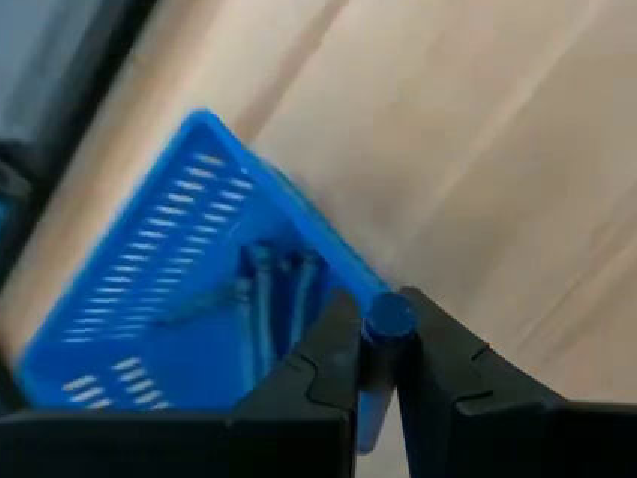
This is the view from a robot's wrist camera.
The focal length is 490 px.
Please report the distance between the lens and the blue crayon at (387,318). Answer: 3.4 in
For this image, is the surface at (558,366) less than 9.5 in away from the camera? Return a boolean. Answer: true
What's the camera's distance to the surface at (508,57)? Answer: 7.0 in
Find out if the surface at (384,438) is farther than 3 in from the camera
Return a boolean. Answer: true
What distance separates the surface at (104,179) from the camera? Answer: 11.0 in
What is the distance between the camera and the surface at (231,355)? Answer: 9.4 in
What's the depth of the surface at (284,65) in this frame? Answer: 8.7 in
